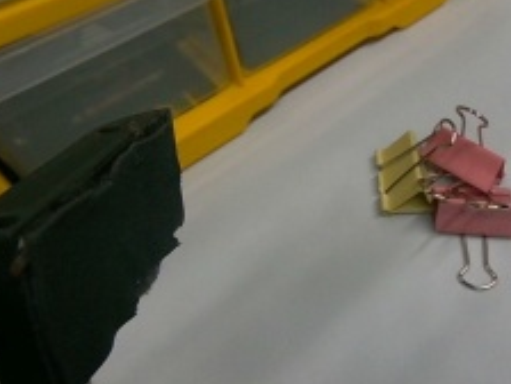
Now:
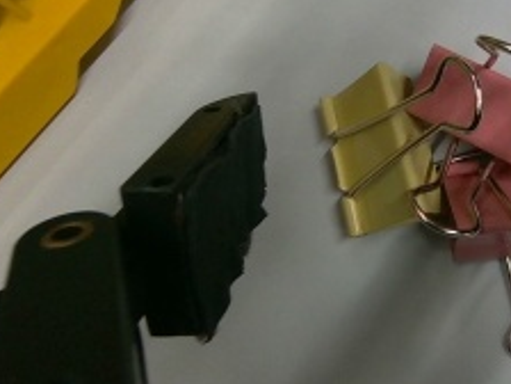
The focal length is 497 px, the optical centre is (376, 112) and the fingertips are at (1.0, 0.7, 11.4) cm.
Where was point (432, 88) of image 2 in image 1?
[434, 133]
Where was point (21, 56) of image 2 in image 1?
[233, 101]
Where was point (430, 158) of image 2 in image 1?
[429, 171]
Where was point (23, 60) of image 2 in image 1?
[234, 103]
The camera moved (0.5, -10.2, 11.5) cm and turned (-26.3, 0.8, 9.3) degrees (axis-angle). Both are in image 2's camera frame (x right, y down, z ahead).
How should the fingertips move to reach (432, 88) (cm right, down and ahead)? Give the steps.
Match in image 1: (434, 133)
Lens distortion: small
Without the rotation = (434, 133) rotated by (26.3, -0.8, -9.3) degrees = (415, -117)
Disparity in y = -117 - 88 = -205 px
Pixels from centre = -117 - 112 = -229 px
Depth = (focal length * move down - pixels from centre * move ahead) / disparity = (497 * (-10.2) - (-229) * 11.5) / (-205) = (-5069.4 - (-2633.5)) / (-205) = -2435.9 / (-205) = 11.9 cm
Right of the camera = (x - centre x) * depth / focal length = (432 - 376) * 11.9 / 497 = 1.3 cm
Down from the camera = (y - centre y) * depth / focal length = (88 - 112) * 11.9 / 497 = -0.6 cm
Offset = (right, down, depth) - fingertips = (1.3, -0.6, 11.9) - (1.0, 0.7, 11.4) = (0.3, -1.3, 0.5) cm
Would the fingertips close on that exact spot? maybe
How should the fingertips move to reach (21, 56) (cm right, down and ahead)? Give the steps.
Match in image 1: (233, 101)
Lens distortion: small
Without the rotation = (233, 101) rotated by (26.3, -0.8, -9.3) degrees = (188, -118)
Disparity in y = -118 - 56 = -174 px
Pixels from centre = -118 - 112 = -230 px
Depth = (focal length * move down - pixels from centre * move ahead) / disparity = (497 * (-10.2) - (-230) * 11.5) / (-174) = (-5069.4 - (-2645)) / (-174) = -2424.4 / (-174) = 13.9 cm
Right of the camera = (x - centre x) * depth / focal length = (21 - 376) * 13.9 / 497 = -9.9 cm
Down from the camera = (y - centre y) * depth / focal length = (56 - 112) * 13.9 / 497 = -1.6 cm
Offset = (right, down, depth) - fingertips = (-9.9, -1.6, 13.9) - (1.0, 0.7, 11.4) = (-10.9, -2.3, 2.5) cm
Would the fingertips close on that exact spot? no
